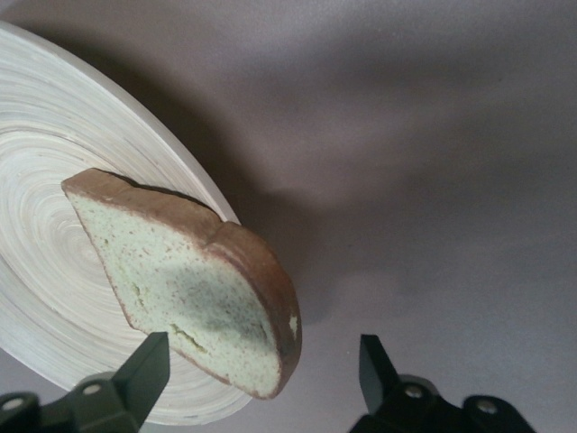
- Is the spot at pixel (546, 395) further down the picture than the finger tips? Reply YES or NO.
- YES.
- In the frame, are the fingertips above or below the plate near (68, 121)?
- The fingertips appear below the plate near (68, 121) in the frame.
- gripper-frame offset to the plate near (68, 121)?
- Go 10.6 centimeters to the left, 10.8 centimeters up and 3.2 centimeters forward.
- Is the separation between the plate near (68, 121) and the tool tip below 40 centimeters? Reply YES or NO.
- YES
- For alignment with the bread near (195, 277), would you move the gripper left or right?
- Left, judging by the image.
